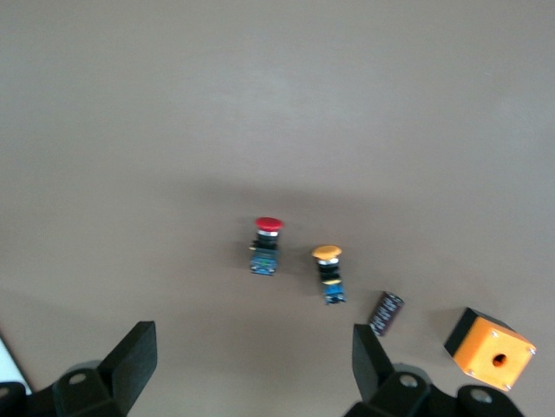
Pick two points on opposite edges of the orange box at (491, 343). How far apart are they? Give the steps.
Real size ≈ 9.0 cm
Opposite edges: (472, 376), (504, 323)
Size in the image = sqrt((504 - 472)^2 + (376 - 323)^2) = 62 px
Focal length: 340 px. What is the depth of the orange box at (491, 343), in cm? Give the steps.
Distance = focal length * real size / size in the image = 340 * 9.0 / 62 = 49.4 cm
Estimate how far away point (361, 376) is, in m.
0.130
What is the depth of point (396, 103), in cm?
45.7
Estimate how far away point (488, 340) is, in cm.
46.3
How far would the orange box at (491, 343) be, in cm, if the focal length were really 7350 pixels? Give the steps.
Distance = focal length * real size / size in the image = 7350 * 9.0 / 62 = 1066.9 cm
